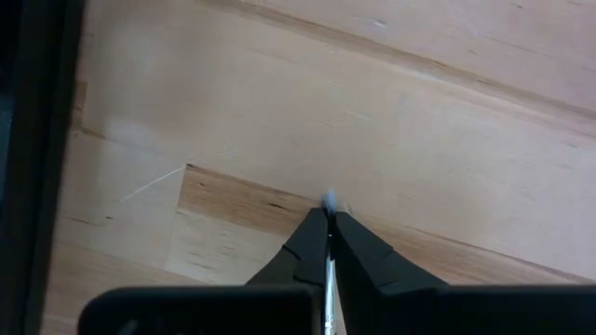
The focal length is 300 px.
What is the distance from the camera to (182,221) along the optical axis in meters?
0.101

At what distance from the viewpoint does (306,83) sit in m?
0.090

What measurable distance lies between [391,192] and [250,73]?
5.6 cm

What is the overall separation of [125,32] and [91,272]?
0.278 feet

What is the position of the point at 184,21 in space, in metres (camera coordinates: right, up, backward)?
(-0.036, 0.046, -0.093)

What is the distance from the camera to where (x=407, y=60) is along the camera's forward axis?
0.085 m

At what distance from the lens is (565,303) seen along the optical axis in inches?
1.40

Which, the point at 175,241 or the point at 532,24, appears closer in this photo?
the point at 532,24

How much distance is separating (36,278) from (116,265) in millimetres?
28

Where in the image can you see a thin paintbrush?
[328, 278]

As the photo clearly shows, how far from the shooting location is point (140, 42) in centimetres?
9.6

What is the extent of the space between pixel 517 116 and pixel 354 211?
0.172 feet

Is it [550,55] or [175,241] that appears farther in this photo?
[175,241]

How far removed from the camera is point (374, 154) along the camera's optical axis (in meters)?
0.089

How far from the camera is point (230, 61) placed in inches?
3.65

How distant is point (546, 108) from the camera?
0.268 feet

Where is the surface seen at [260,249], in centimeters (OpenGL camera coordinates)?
(-1.3, -2.6, -9.8)
